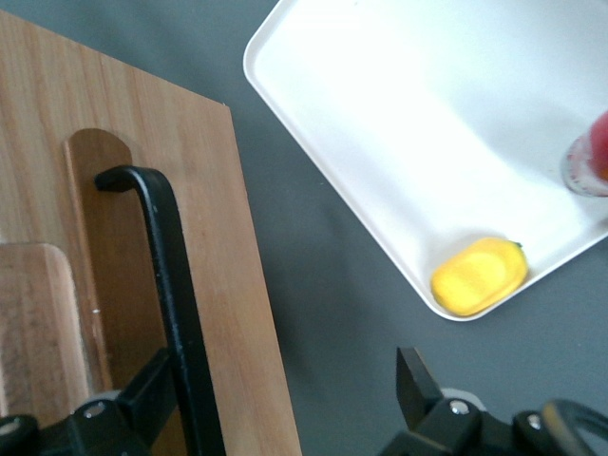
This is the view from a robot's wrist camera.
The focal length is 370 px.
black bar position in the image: <176, 285>
